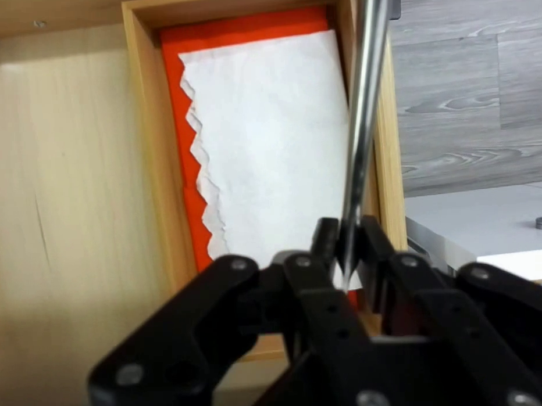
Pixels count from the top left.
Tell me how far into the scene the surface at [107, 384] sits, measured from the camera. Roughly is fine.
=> 80 mm or so.
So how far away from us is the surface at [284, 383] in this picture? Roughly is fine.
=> Maybe 85 mm.
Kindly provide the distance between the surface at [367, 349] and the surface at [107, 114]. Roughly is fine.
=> approx 321 mm
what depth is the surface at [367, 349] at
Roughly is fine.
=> 83 mm from the camera.
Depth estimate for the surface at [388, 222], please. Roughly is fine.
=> About 291 mm from the camera.
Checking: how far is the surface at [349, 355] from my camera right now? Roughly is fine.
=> The camera is 81 mm from the surface at [349, 355].
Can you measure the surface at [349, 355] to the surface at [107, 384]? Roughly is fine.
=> The distance is about 46 mm.
